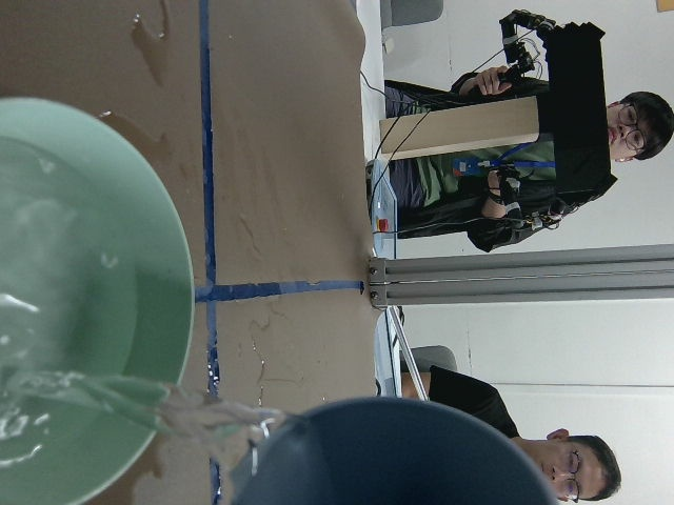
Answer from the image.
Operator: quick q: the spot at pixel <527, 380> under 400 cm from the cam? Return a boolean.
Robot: True
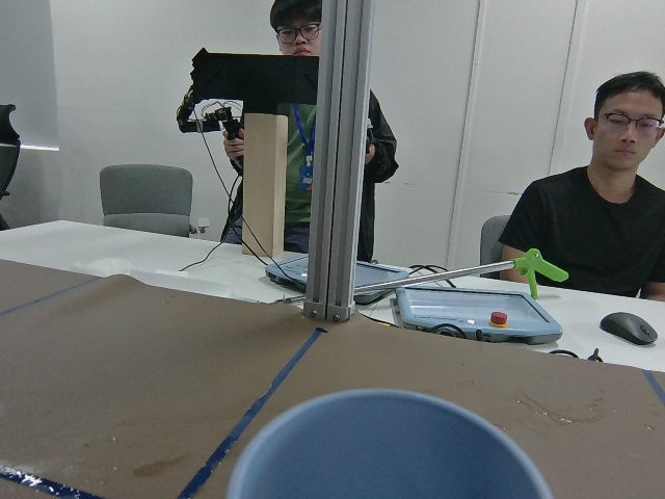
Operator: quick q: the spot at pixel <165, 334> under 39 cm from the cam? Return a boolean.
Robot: False
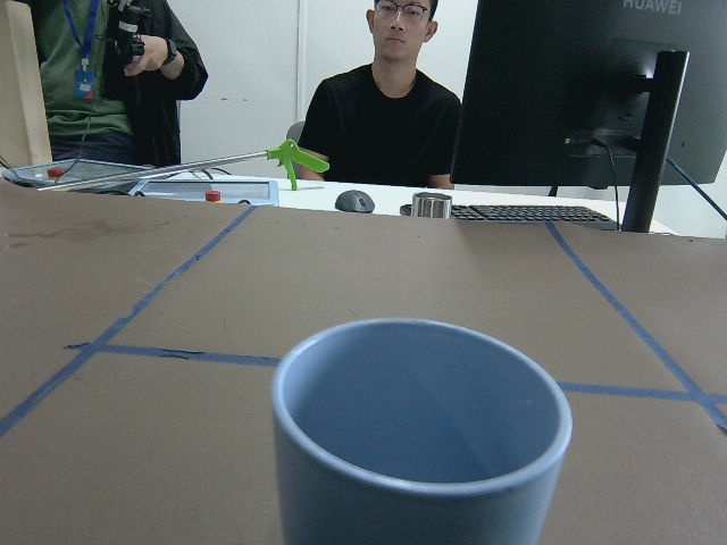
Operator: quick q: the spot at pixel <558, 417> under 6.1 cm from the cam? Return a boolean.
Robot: False
